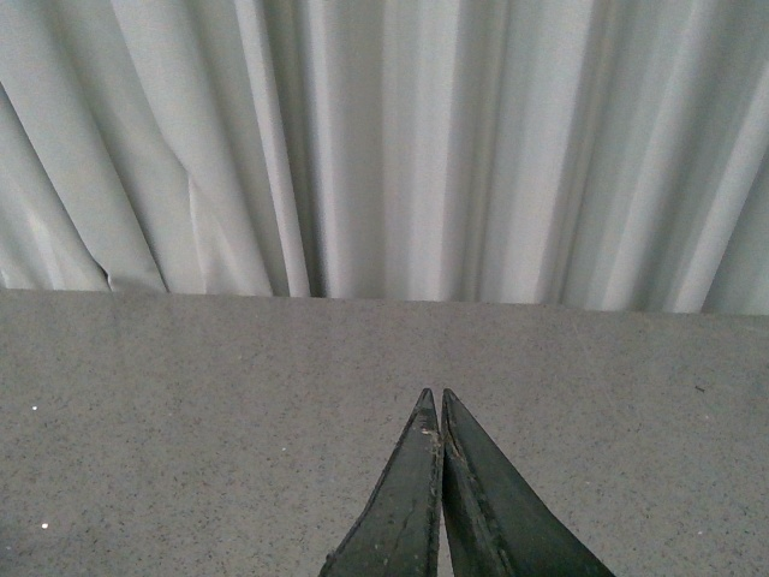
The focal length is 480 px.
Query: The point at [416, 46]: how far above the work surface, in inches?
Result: 13 in.
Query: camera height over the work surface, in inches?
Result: 14 in.
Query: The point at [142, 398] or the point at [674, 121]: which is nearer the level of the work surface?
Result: The point at [142, 398].
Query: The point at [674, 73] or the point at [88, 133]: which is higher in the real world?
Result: The point at [674, 73].
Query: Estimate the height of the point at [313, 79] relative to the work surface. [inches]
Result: 11 in.
